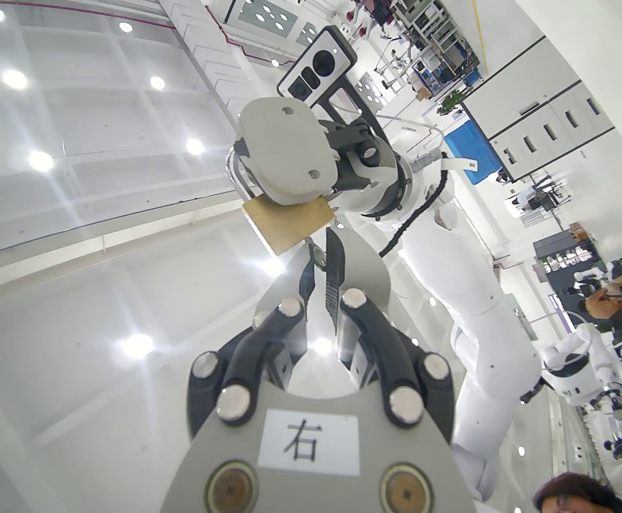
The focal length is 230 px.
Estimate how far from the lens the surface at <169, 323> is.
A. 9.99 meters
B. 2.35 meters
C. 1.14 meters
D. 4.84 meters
B.
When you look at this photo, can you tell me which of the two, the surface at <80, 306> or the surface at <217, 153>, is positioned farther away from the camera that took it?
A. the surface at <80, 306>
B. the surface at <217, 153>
B.
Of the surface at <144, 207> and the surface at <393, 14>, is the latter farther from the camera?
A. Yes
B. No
A.
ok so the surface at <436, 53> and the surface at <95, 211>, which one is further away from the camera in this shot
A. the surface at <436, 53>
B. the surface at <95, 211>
A.
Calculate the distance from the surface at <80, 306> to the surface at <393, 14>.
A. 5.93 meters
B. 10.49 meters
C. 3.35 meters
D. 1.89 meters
A.
